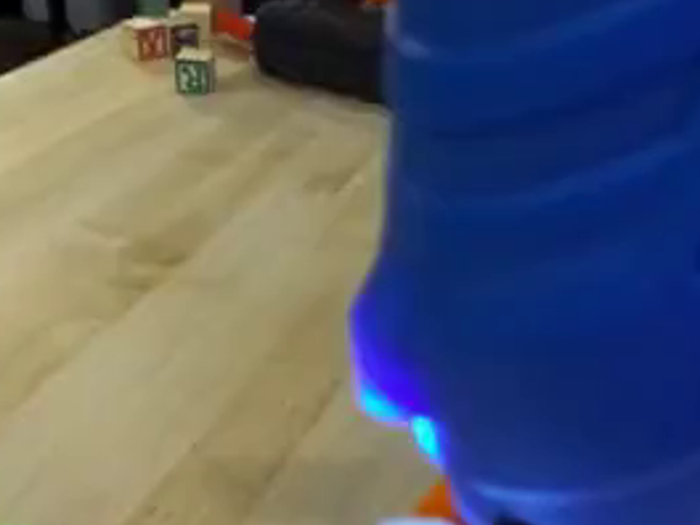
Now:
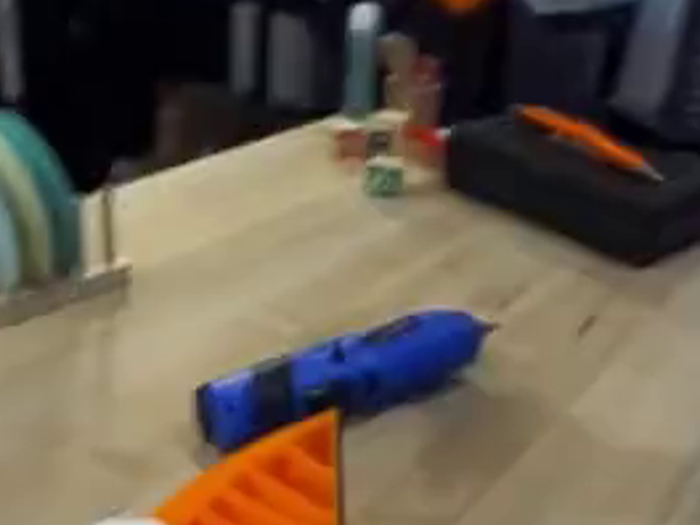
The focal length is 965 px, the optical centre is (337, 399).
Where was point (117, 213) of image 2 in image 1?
out of view
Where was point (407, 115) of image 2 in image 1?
[209, 5]
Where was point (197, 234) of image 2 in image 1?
out of view
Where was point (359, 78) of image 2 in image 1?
out of view
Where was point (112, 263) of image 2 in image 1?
out of view
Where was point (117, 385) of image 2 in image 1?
out of view
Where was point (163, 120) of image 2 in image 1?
out of view
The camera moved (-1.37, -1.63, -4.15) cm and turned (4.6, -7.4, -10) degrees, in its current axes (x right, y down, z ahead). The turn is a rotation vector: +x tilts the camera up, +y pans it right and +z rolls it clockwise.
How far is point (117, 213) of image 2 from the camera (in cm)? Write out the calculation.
Match in image 1: out of view, so can't triangulate
Depth by eye ≈ 81.1 cm
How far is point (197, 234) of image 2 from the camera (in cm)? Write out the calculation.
Match in image 1: out of view, so can't triangulate
Depth by eye ≈ 79.2 cm
